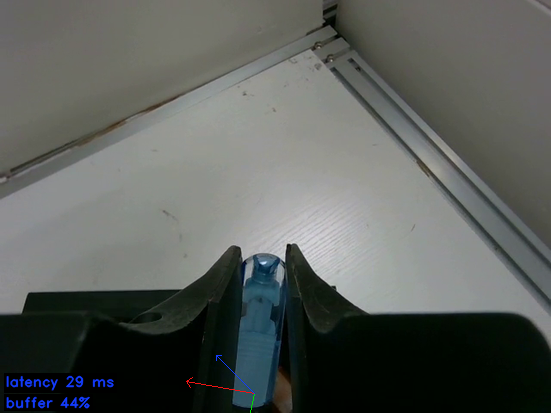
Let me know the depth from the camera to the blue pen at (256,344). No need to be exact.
About 151 mm
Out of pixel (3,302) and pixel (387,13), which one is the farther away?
Pixel (387,13)
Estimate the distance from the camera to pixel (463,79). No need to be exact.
About 358 mm
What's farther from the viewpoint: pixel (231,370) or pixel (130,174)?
Pixel (130,174)
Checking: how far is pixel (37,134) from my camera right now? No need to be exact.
About 390 mm
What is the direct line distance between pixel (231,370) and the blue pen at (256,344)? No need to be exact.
About 63 mm
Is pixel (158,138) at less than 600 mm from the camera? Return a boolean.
True
